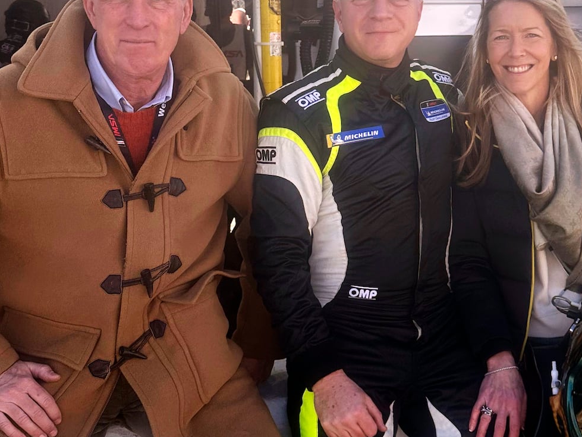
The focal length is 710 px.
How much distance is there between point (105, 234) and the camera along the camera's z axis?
1783 millimetres

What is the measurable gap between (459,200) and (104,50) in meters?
1.11

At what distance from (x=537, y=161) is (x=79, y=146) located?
1292 mm

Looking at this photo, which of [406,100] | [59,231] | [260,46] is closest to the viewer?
[59,231]

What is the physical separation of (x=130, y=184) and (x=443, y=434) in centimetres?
111

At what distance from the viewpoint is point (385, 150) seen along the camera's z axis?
2.02 m

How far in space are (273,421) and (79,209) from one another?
758 mm

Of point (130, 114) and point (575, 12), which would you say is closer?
point (130, 114)

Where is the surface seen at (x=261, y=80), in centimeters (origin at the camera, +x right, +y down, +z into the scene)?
(-14, -67, 345)

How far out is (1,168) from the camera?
1695mm

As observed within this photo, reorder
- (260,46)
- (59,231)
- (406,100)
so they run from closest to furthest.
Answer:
(59,231) < (406,100) < (260,46)

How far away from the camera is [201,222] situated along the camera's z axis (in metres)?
1.95

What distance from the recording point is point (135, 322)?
6.09 ft

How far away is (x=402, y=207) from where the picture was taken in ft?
6.68

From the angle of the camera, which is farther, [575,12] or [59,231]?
[575,12]

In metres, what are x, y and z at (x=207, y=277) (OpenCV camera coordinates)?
(-0.22, 0.16, 1.95)

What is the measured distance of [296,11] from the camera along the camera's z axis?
151 inches

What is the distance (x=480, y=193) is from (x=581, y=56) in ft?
1.84

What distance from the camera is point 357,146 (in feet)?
6.57

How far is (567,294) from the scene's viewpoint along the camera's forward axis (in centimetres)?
208

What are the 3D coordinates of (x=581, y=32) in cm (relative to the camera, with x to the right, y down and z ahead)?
(170, -109, 400)

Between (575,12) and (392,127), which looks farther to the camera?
(575,12)

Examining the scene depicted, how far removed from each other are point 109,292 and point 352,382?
675 mm
